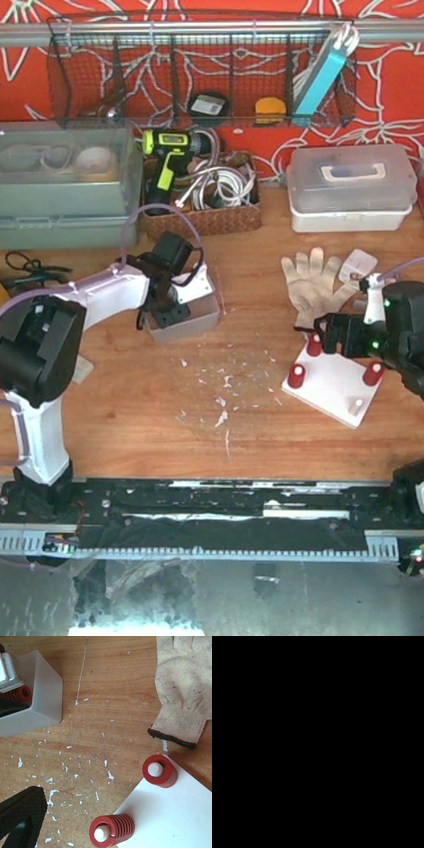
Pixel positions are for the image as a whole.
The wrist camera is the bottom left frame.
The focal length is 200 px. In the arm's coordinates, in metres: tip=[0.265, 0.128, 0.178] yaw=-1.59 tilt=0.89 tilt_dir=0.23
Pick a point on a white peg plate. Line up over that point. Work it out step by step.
White peg plate: pixel (189, 819)
Going straight down, the gripper lands at: (178, 800)
Offset right in the picture: about 0.009 m
Offset up in the picture: about -0.021 m
Picture right, in the arm's axes = (cos(yaw), sin(yaw)) = (cos(-1.59), sin(-1.59)) = (-0.019, -1.000)
Picture up, in the arm's axes = (-sin(yaw), cos(yaw)) = (1.000, -0.019)
Move = offset right * picture right + offset up * picture up = 0.009 * (-0.019, -1.000) + (-0.021) * (1.000, -0.019) = (-0.021, -0.009) m
Goal = tip + move = (0.265, 0.128) + (-0.021, -0.009) = (0.244, 0.119) m
Length of the move = sqrt((-0.021)^2 + (-0.009)^2) = 0.023 m
Lined up before moving (within 0.02 m)? 0.023 >= 0.02, so no
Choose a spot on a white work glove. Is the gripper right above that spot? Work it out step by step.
White work glove: pixel (199, 681)
Going straight down, the gripper lands at: (178, 800)
Offset right in the picture: about 0.040 m
Offset up in the picture: about 0.156 m
Picture right, in the arm's axes = (cos(yaw), sin(yaw)) = (cos(-1.59), sin(-1.59)) = (-0.019, -1.000)
Picture up, in the arm's axes = (-sin(yaw), cos(yaw)) = (1.000, -0.019)
Move = offset right * picture right + offset up * picture up = 0.040 * (-0.019, -1.000) + 0.156 * (1.000, -0.019) = (0.155, -0.043) m
Goal = tip + move = (0.265, 0.128) + (0.155, -0.043) = (0.420, 0.085) m
Length of the move = sqrt(0.155^2 + (-0.043)^2) = 0.161 m
Lined up (within 0.02 m)? 0.161 >= 0.02, so no
